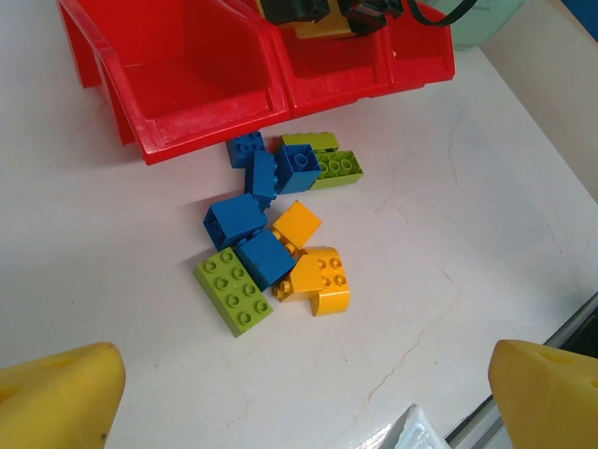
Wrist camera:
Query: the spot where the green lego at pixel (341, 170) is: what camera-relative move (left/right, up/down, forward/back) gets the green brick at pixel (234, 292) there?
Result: 9.4 centimetres right, 10.8 centimetres up and 10.0 centimetres forward
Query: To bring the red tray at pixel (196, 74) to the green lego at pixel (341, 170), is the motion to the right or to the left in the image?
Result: right
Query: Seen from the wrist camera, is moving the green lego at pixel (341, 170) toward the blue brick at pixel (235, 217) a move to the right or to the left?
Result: left
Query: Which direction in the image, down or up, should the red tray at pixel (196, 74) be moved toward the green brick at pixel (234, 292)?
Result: down
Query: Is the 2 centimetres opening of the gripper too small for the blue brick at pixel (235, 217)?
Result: yes
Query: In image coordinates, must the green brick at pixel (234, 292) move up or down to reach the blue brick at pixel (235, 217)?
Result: up
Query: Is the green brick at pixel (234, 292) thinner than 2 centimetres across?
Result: no
